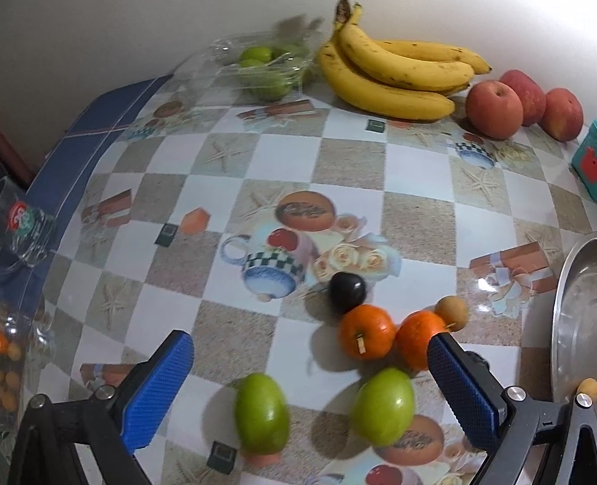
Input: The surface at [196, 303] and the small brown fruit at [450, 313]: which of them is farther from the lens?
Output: The surface at [196, 303].
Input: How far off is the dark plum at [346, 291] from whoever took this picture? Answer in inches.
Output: 7.3in.
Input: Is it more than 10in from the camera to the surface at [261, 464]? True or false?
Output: False.
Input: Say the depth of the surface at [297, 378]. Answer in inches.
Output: 7.1in.
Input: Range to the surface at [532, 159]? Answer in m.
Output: 0.240m.
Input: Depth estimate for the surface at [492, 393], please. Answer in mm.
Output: 60mm.
